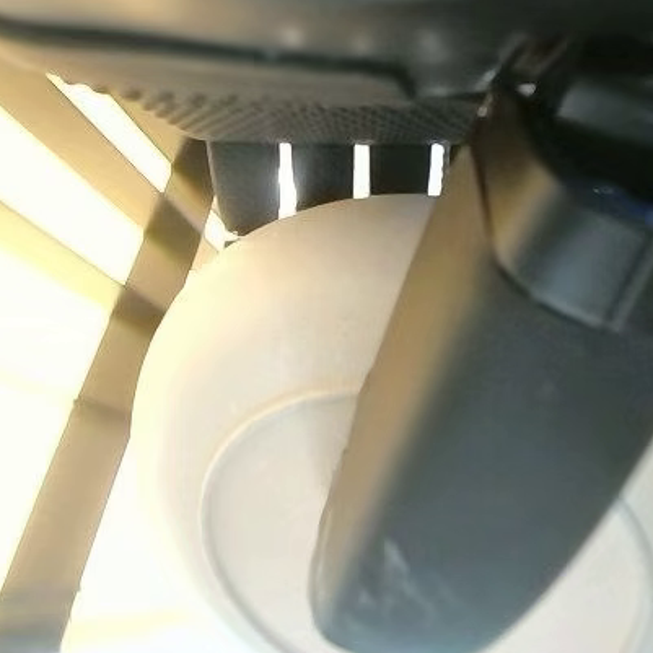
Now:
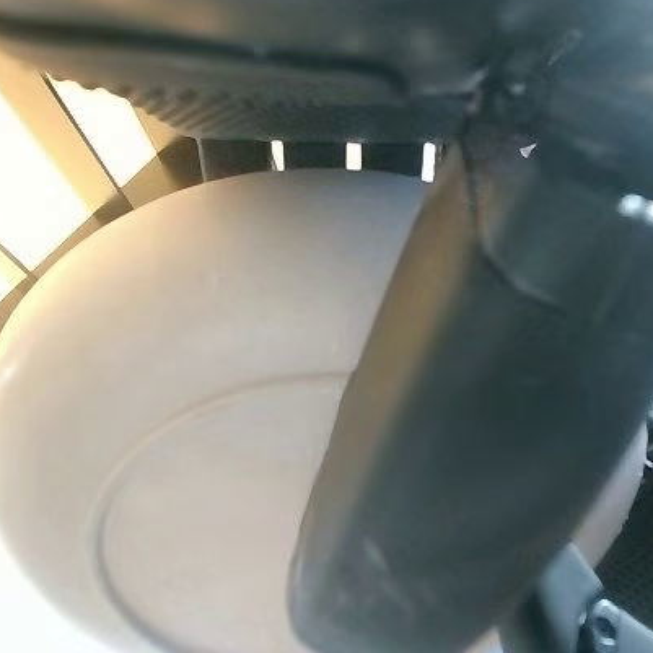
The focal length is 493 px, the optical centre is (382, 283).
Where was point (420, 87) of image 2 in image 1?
on the gripper
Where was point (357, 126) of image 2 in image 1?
on the gripper
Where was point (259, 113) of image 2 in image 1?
on the gripper
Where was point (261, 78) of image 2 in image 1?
on the gripper
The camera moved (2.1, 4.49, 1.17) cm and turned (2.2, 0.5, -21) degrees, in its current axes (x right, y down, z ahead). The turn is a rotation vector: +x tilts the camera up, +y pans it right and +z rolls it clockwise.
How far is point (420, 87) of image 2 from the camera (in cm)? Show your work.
Match in image 1: it moves with the camera, so can't triangulate
Depth by eye: about 6.5 cm
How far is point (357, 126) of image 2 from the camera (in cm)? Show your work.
Match in image 1: it moves with the camera, so can't triangulate
Depth by eye: about 7.4 cm
